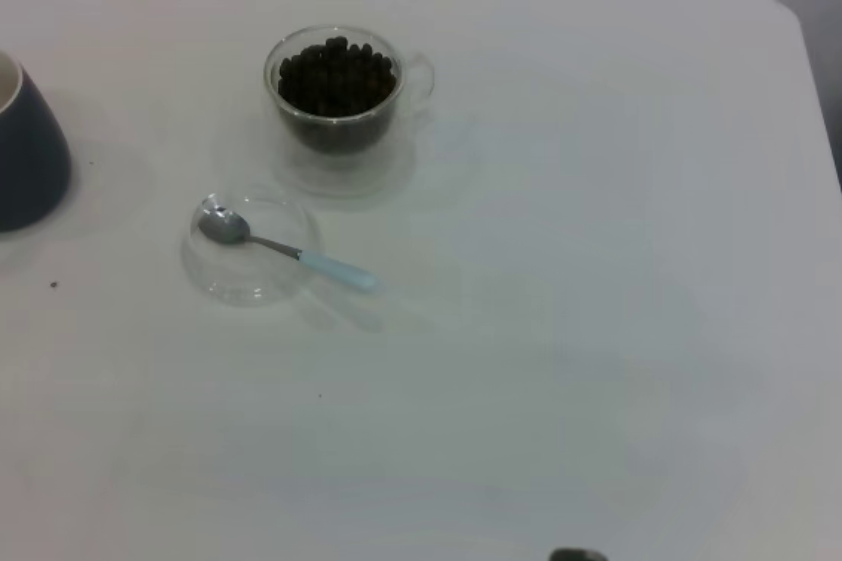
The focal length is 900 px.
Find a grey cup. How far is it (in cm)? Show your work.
Position in the image: (3, 143)
Edge pixels: (15, 60), (15, 229)
Size in pixels = 229 − 60 = 169 px
Actual size ≈ 10.1 cm
Depth = focal length × actual size / size in pixels = 900 × 10.1 / 169 = 53.8 cm
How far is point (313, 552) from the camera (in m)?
0.477
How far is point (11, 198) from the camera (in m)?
0.553
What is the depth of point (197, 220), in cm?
59.2
